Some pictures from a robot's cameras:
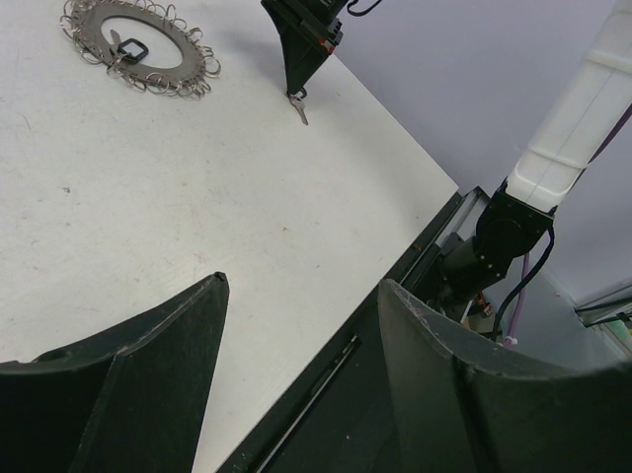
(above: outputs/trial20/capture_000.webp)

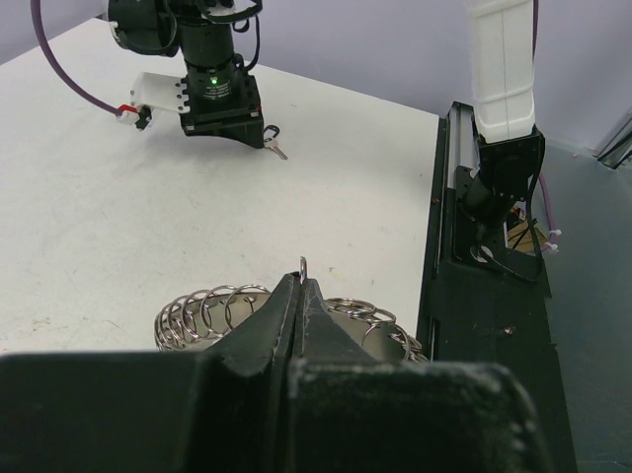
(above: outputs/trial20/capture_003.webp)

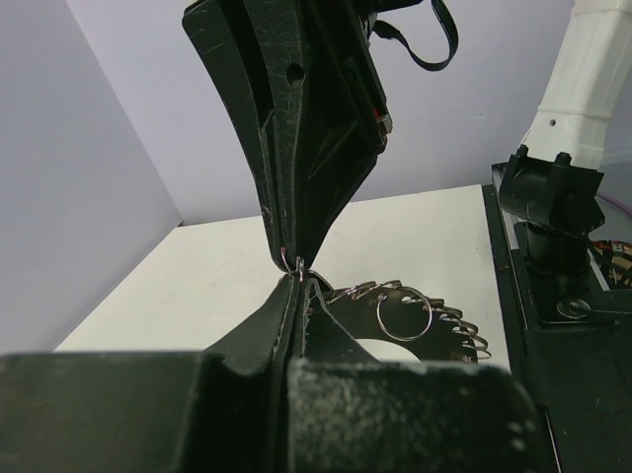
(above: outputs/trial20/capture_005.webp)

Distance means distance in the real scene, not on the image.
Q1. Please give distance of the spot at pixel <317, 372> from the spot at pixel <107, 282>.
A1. Roughly 0.858 m

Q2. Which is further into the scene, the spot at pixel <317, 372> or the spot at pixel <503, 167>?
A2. The spot at pixel <503, 167>

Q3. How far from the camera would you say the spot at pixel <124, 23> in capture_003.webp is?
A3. Roughly 0.384 m

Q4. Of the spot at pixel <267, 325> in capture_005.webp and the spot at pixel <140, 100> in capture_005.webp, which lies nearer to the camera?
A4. The spot at pixel <267, 325> in capture_005.webp

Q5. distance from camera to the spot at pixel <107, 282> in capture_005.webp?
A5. Roughly 0.779 m

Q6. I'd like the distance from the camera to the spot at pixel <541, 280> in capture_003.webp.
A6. Roughly 0.488 m

